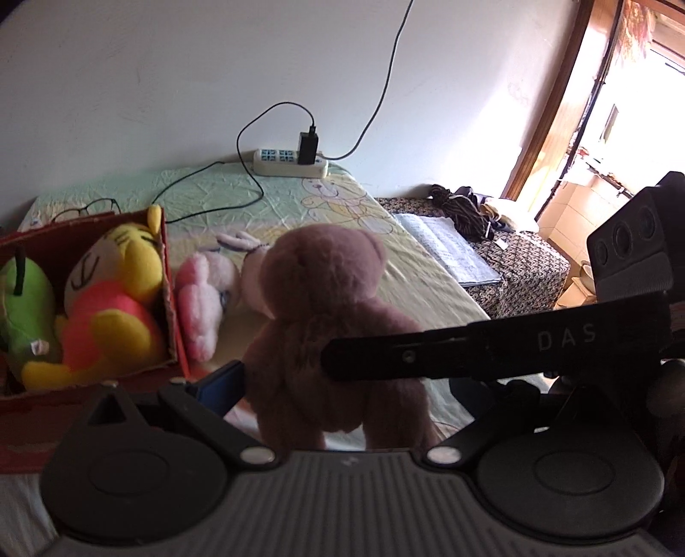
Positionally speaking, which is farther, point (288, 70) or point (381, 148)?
point (381, 148)

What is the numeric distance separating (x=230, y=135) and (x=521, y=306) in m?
1.00

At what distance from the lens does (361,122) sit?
763mm

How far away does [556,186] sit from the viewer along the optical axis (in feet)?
4.49

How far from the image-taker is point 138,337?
0.493 ft

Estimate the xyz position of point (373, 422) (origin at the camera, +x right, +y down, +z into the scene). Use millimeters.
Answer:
(8, 55, 119)

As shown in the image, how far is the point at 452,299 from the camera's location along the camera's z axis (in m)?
0.47

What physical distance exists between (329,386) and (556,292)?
4.104 ft

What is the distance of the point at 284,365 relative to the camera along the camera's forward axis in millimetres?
130

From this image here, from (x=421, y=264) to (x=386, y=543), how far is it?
0.51 metres

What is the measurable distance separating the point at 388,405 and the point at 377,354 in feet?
0.08

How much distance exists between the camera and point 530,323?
0.09 m

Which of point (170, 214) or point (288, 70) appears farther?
point (288, 70)

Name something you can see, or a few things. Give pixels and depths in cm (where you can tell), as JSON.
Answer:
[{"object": "yellow plush", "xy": [116, 291], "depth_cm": 17.8}, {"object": "power strip", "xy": [291, 163], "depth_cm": 65.3}, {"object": "open book", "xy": [450, 253], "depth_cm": 80.1}, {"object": "green plush", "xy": [26, 300]}, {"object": "red box", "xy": [169, 300], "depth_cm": 18.9}, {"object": "pink plush", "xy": [201, 296], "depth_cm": 26.9}]

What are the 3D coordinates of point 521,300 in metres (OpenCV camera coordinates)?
(0.551, 0.051, 0.939)

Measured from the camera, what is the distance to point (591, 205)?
191.3 cm

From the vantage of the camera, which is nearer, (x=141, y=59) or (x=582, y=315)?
(x=582, y=315)

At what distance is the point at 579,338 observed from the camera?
77 millimetres
